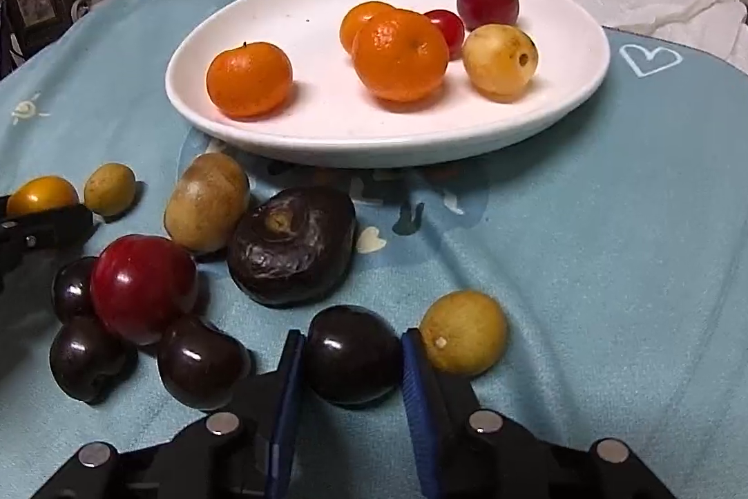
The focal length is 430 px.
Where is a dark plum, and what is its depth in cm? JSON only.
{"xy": [353, 354], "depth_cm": 10.8}
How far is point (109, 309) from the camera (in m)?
0.121
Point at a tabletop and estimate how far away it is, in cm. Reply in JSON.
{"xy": [670, 267], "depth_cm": 11.7}
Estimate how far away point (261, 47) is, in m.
0.199
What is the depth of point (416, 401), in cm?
8.8
